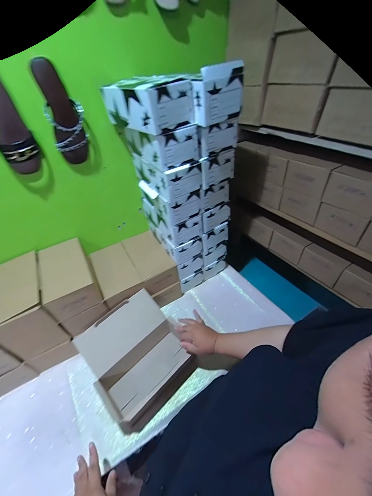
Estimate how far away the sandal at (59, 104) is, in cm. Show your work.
Edge pixels: (43, 56), (81, 163)
Real size ≈ 32.0 cm
Size in pixels = √((81 − 43)² + (163 − 56)²) = 114 px
Focal length ≈ 210 px
Distance from the camera = focal length × real size / size in pixels = 210 × 32.0 / 114 = 58.9 cm
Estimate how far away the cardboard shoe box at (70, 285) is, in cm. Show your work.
Edge pixels: (52, 246), (77, 314)
Real size ≈ 24.9 cm
Size in pixels = √((77 − 52)² + (314 − 246)²) = 72 px
Distance from the camera = focal length × real size / size in pixels = 210 × 24.9 / 72 = 72.6 cm
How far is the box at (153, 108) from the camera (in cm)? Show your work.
Edge pixels: (105, 106), (193, 99)
Real size ≈ 24.1 cm
Size in pixels = √((193 − 105)² + (106 − 99)²) = 88 px
Distance from the camera = focal length × real size / size in pixels = 210 × 24.1 / 88 = 57.5 cm
